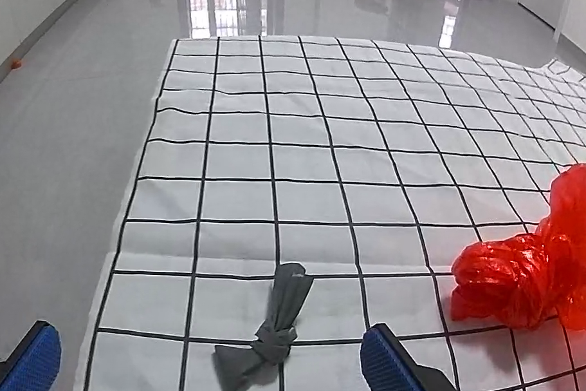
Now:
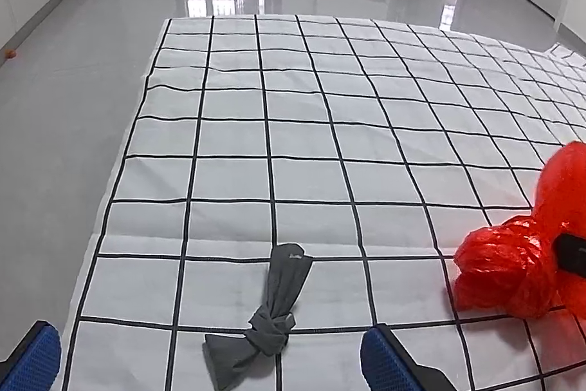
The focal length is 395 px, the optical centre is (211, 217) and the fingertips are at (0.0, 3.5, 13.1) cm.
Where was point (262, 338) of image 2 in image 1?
[267, 349]
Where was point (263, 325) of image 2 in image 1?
[268, 337]
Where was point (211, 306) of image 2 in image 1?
[220, 319]
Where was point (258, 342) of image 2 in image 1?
[263, 352]
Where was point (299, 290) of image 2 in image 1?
[301, 305]
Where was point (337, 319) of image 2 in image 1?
[335, 331]
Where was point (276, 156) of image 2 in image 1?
[279, 178]
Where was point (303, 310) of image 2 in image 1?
[304, 323]
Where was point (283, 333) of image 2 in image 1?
[286, 345]
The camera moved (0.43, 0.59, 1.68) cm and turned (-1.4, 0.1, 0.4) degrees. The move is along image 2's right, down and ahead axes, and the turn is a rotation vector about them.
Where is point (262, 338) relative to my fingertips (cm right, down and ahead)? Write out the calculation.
Same point in image 1: (267, 349)
Lens distortion: small
Corrected for the turn = (267, 349) rotated by (1.4, -0.1, -0.4) degrees = (267, 338)
Parallax in x = 267 − 262 = 5 px, too small to triangulate
Depth by eye ≈ 16.1 cm
Right of the camera ≈ 2.1 cm
Down from the camera ≈ 5.1 cm
Offset = (right, down, depth) − fingertips = (2.1, 5.1, 16.1) − (0.0, 3.5, 13.1) = (2.1, 1.6, 3.0) cm
Would the fingertips close on that exact spot? no
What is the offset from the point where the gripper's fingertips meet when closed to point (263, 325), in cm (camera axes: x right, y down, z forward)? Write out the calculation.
Same point in image 1: (268, 337)
Lens distortion: small
Corrected for the turn = (268, 337) rotated by (1.4, -0.1, -0.4) degrees = (268, 326)
Parallax in x = 268 − 263 = 5 px, too small to triangulate
Depth by eye ≈ 16.3 cm
Right of the camera ≈ 2.2 cm
Down from the camera ≈ 4.6 cm
Offset = (right, down, depth) − fingertips = (2.2, 4.6, 16.3) − (0.0, 3.5, 13.1) = (2.2, 1.1, 3.2) cm
Would the fingertips close on that exact spot? no
